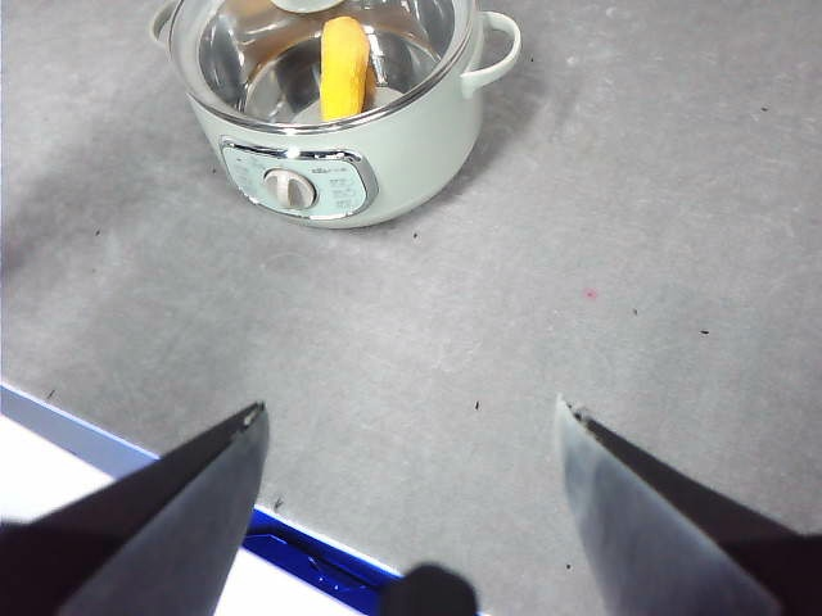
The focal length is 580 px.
**Does the corn at pixel (343,66) show up to the left of the hand in the frame? Write 1 for yes and 0 for no.**
1

**In which horizontal direction in the image should the gripper be moved to line up with the pot at pixel (335,143)?**
Left

**Would the fingertips overshoot the level of the pot at pixel (335,143) were the gripper moved 7 inches forward along its axis? Write 1 for yes and 0 for no.**
0

